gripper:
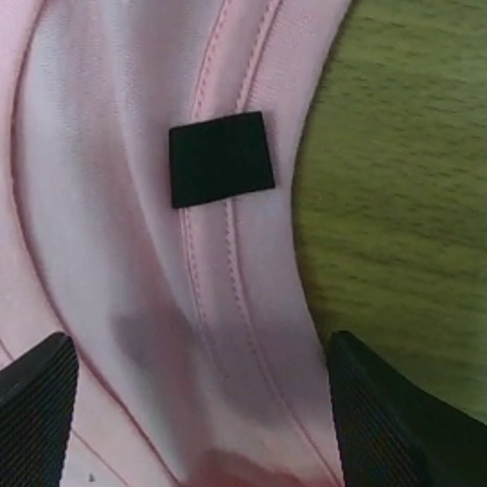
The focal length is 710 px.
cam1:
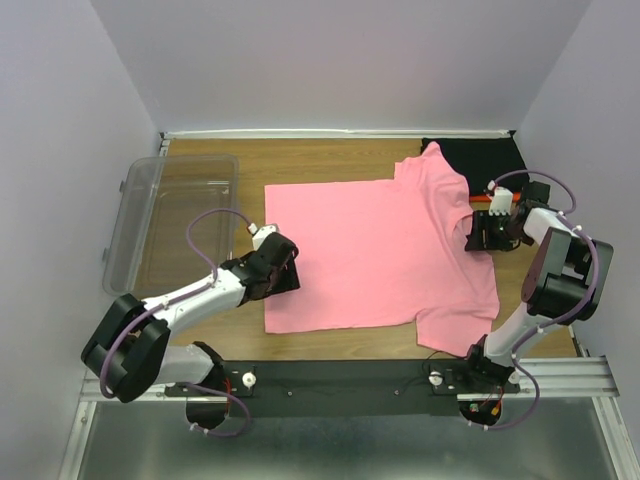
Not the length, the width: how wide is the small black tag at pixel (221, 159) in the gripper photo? 21 mm.
